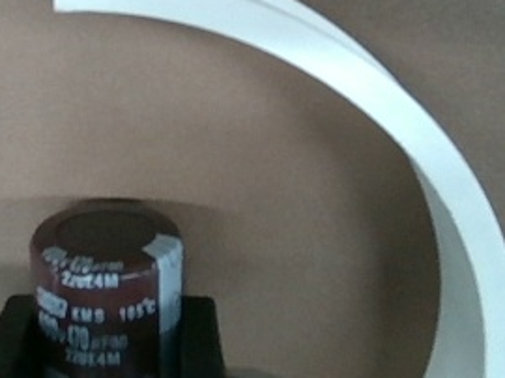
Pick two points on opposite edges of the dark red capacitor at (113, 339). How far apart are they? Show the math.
Physical span ≈ 2.6 cm
Edges: (43, 339), (178, 339)
Apparent span = 178 - 43 = 135 px
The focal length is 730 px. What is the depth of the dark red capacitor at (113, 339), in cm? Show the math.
Depth = focal length * physical span / apparent span = 730 * 2.6 / 135 = 14.1 cm
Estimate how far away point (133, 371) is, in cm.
13.5
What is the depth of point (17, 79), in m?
0.15
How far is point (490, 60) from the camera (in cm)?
14.6
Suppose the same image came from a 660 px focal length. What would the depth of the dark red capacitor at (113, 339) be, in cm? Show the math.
Depth = focal length * physical span / apparent span = 660 * 2.6 / 135 = 12.7 cm
